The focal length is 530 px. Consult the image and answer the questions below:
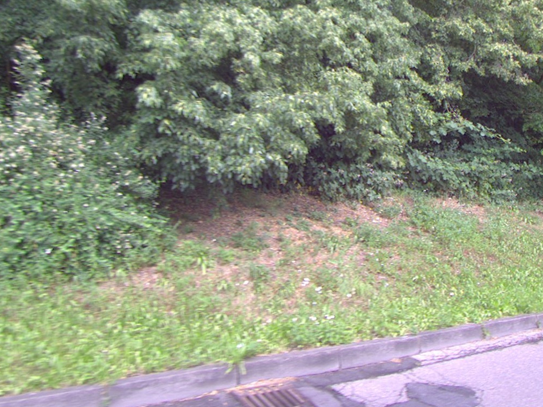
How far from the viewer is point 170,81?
591 centimetres

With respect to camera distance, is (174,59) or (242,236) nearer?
(174,59)

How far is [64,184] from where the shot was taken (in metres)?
5.69

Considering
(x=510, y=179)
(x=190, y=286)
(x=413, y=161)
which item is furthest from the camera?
(x=510, y=179)

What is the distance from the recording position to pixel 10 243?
5.10 metres

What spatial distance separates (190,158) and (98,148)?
1111 millimetres

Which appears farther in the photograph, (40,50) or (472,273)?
(472,273)

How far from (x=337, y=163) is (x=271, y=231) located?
2.80 m

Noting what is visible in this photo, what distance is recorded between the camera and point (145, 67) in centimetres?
602

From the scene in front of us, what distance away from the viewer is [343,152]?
805cm

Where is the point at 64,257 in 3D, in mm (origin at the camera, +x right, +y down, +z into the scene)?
(-2030, 505, 5331)

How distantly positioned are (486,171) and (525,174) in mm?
838

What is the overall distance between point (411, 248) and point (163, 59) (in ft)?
14.1

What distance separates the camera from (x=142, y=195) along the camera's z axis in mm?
6088

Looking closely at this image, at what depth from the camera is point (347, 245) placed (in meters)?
7.34

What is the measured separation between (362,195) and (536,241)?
10.5 feet

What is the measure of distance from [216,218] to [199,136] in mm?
1333

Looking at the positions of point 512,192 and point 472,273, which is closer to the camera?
point 472,273

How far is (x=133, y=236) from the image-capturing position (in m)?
6.06

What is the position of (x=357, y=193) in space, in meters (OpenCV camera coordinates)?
(1.52, -0.17, 9.42)

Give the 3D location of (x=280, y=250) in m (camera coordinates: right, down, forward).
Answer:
(0.12, 0.58, 6.73)

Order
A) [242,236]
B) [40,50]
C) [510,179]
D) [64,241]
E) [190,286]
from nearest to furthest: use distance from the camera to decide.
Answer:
1. [64,241]
2. [190,286]
3. [40,50]
4. [242,236]
5. [510,179]

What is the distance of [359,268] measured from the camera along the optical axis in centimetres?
682
